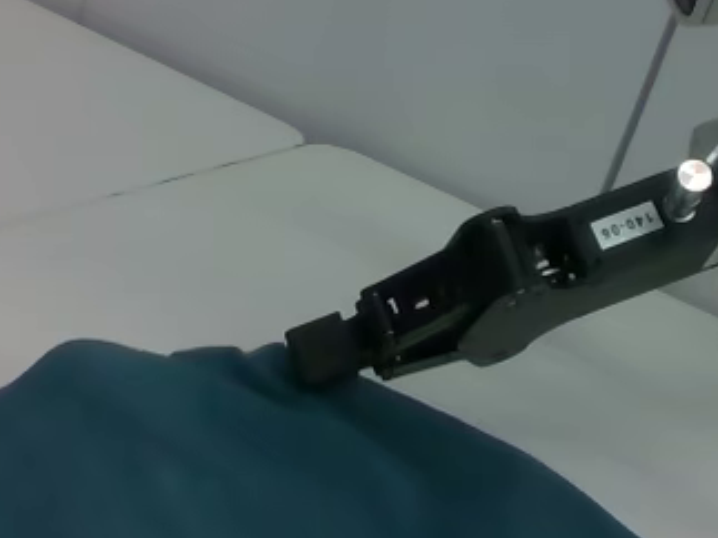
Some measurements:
Point 58,254 — depth (centimeters)? Just the number.
Answer:
58.7
What's the 3D distance point 332,505 to point 581,476 (centimeters)? Just the number.
Answer:
14.4
Camera distance of point 198,352 (centimeters)? Just the number.
Answer:
51.7
Is point 332,505 at less than 71 cm from the camera?
Answer:
Yep
Need depth of point 581,476 from the camera. Report lengths in centimeters. Just the number.
Answer:
55.4
Compute the depth of point 407,236 in camera coordinates. Report lengths in centimeters. Just the number.
Answer:
75.3
Can you tell how far point 170,387 is from the camera (centimeters)? Just the number.
Answer:
48.0
If I'm looking through this camera, how far away is point 685,330 (centimeters)? Just the number.
Answer:
76.1
